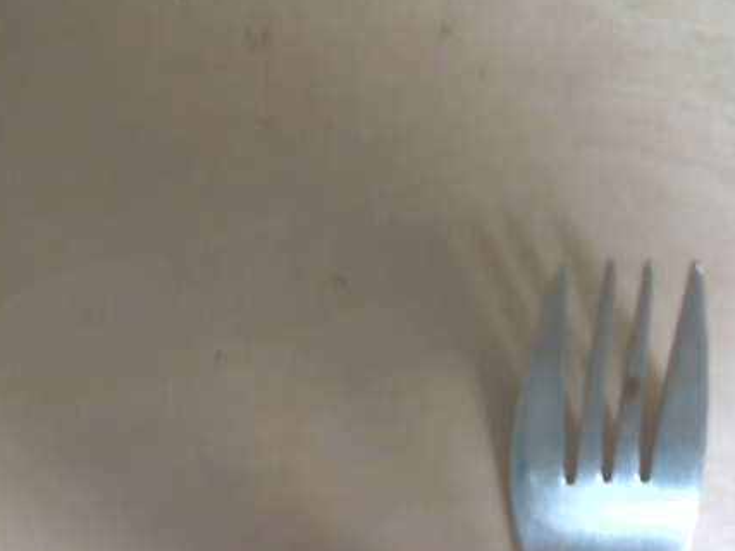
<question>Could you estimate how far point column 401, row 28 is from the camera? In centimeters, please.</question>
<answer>14.7 cm, roughly.</answer>
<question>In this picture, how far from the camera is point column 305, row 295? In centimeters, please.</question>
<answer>Point column 305, row 295 sits about 15.1 cm away.</answer>
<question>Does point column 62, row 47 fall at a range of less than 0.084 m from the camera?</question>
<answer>No</answer>
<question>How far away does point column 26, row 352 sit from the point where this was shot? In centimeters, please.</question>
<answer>Its depth is about 15.4 cm.</answer>
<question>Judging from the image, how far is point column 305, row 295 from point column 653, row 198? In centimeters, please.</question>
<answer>5.1 cm or so.</answer>
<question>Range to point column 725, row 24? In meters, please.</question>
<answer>Maybe 0.146 m.</answer>
